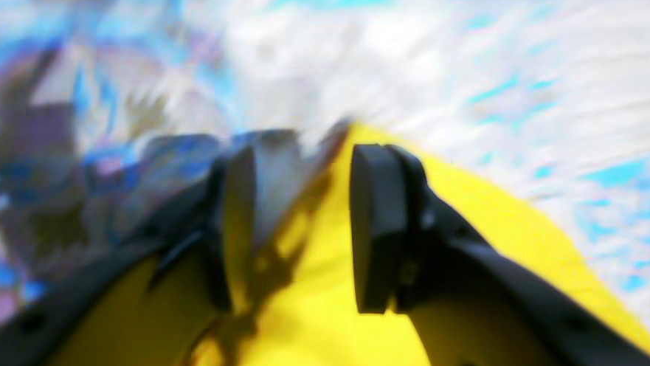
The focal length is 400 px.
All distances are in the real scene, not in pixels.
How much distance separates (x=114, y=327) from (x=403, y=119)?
0.14m

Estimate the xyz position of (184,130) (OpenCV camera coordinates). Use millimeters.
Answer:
(-47, -17, 132)

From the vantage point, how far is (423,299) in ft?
0.30

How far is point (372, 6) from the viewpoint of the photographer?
16.0 centimetres

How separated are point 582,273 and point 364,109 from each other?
174mm

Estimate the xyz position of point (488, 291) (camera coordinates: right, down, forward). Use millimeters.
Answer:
(28, 19, 69)

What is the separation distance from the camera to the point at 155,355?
7.6 cm

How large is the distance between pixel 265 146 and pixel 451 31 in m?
0.10

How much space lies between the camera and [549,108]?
0.21 m

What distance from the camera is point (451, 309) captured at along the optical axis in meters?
0.08

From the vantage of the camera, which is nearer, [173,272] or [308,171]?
[173,272]

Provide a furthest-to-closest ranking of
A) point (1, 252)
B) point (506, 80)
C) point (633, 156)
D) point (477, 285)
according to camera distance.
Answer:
point (633, 156) → point (506, 80) → point (1, 252) → point (477, 285)

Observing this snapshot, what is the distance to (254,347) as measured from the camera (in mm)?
149

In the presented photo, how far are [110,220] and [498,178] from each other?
17.0cm

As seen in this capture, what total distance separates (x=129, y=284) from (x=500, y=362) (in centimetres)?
6.5

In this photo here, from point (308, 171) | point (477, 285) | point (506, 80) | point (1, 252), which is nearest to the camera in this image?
point (477, 285)

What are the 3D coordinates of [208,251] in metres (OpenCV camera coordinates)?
(-0.026, 0.015, 0.087)

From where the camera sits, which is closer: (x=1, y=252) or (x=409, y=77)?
(x=1, y=252)

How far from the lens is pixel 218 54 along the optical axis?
13.6 centimetres

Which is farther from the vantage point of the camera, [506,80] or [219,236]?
[506,80]

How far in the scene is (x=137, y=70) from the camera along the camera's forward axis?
125mm

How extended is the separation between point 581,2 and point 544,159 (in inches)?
3.30

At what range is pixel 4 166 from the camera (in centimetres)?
11.2
